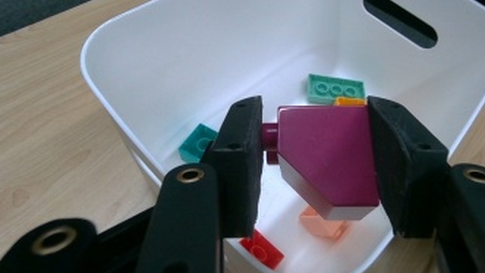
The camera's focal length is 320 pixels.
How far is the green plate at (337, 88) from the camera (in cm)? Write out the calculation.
Actual span ~ 6.6 cm
Opposite edges: (306, 88), (364, 88)
Apparent span = 364 - 306 = 58 px
Distance from the camera = focal length * actual span / apparent span = 320 * 6.6 / 58 = 36.4 cm
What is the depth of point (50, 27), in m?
0.355
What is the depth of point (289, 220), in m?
0.271
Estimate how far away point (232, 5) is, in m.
0.246
